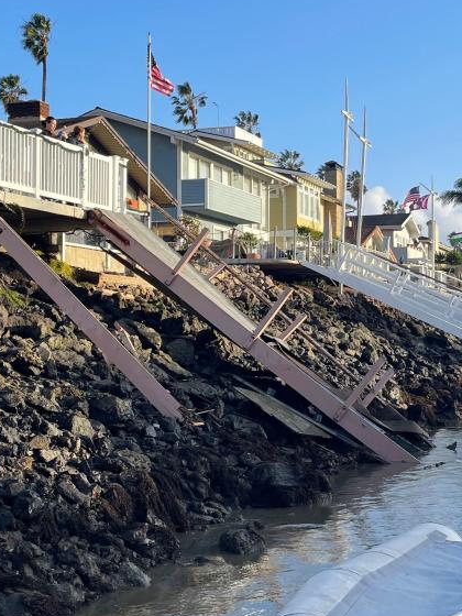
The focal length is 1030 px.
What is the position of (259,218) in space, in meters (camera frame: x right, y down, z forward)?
(1.25, -4.00, 46.03)

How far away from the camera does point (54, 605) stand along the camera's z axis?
8884mm

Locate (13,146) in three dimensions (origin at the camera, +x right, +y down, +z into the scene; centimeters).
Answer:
(-356, -264, 1684)

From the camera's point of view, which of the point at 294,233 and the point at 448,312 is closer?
the point at 448,312

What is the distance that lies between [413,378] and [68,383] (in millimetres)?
16491

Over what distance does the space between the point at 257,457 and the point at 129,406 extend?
224 centimetres

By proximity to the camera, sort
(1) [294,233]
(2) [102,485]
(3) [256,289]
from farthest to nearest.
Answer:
1. (1) [294,233]
2. (3) [256,289]
3. (2) [102,485]

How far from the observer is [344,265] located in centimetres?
3317

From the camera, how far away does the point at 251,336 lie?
17.3m

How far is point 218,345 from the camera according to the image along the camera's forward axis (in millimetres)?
19690

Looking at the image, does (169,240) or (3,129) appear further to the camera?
(169,240)

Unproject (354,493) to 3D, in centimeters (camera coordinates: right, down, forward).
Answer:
(182, 273, 1524)

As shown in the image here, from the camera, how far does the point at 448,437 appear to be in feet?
71.7

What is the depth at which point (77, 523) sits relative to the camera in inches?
425

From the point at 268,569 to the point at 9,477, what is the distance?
2.91m

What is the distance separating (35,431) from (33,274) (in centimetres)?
384

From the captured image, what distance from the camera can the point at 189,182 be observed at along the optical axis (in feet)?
132

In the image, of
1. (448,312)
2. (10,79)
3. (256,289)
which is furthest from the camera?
(10,79)

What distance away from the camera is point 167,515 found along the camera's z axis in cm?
1224

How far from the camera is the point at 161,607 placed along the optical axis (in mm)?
9397

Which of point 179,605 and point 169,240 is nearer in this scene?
point 179,605

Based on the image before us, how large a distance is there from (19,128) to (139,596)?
31.6 feet

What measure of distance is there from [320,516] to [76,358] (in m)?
4.45
